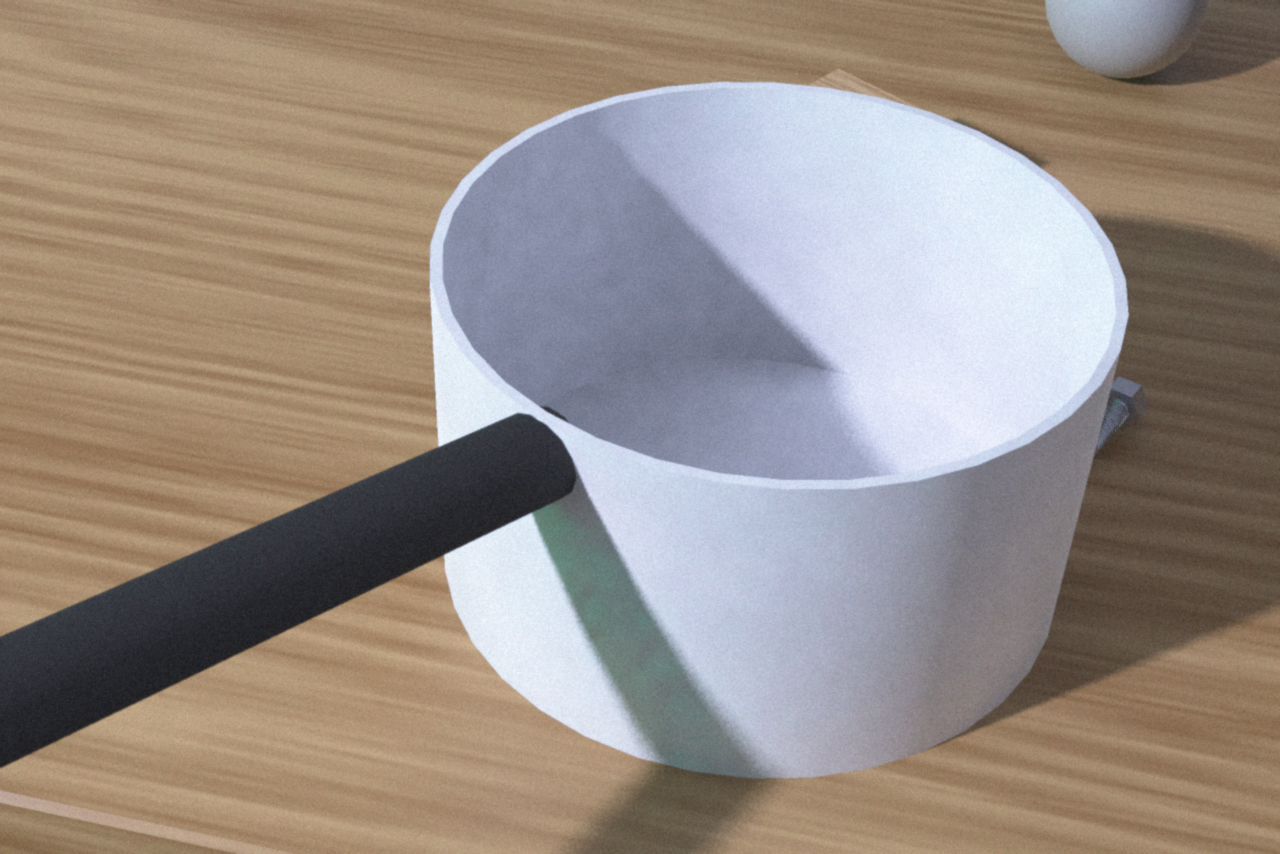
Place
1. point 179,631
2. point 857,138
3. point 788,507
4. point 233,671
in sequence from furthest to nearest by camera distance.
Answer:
point 857,138, point 233,671, point 788,507, point 179,631

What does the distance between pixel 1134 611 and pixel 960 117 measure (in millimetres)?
247

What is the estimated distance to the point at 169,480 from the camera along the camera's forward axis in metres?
0.632

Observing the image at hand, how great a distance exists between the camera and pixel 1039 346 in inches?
24.11

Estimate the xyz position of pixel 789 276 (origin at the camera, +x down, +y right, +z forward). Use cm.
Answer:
(-4.3, 4.3, 65.9)

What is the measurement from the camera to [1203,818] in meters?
0.552

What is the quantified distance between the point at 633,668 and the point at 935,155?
0.566 ft

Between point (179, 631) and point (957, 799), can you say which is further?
point (957, 799)

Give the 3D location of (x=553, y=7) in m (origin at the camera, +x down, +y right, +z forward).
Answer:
(-0.155, -0.032, 0.845)

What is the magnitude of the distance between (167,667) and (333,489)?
8.02 inches

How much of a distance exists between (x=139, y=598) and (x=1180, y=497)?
1.070 ft

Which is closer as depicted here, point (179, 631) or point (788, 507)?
point (179, 631)

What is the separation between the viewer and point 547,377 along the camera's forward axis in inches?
25.69

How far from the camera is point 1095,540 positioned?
0.628 meters

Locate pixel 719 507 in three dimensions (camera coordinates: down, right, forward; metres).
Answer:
(0.018, 0.017, 0.499)

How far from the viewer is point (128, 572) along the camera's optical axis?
60.3 cm

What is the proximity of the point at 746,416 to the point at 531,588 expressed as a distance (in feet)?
0.432

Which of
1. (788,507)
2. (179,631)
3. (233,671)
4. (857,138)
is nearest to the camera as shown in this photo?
(179,631)

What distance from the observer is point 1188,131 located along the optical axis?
796 millimetres

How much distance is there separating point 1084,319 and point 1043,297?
0.024m

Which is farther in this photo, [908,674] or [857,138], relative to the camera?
[857,138]

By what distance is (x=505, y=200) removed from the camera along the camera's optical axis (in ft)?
1.971

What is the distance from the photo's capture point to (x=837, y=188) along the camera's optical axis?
2.094 ft
